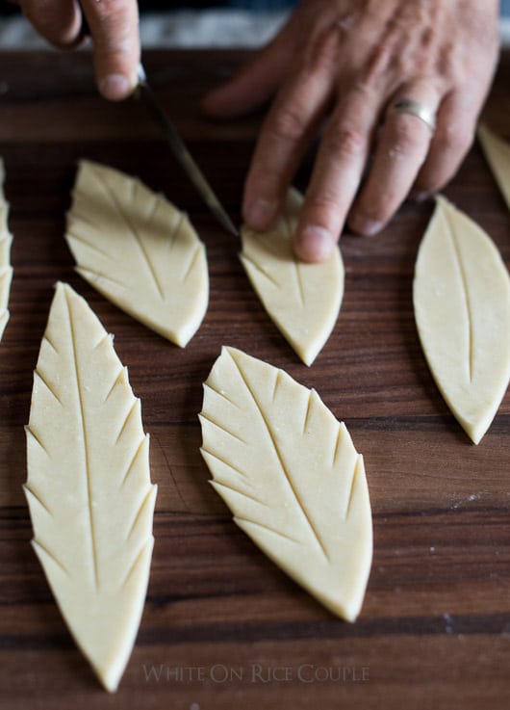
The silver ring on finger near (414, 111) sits 49.9 cm from the camera.
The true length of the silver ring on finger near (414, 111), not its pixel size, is 2.1 cm.
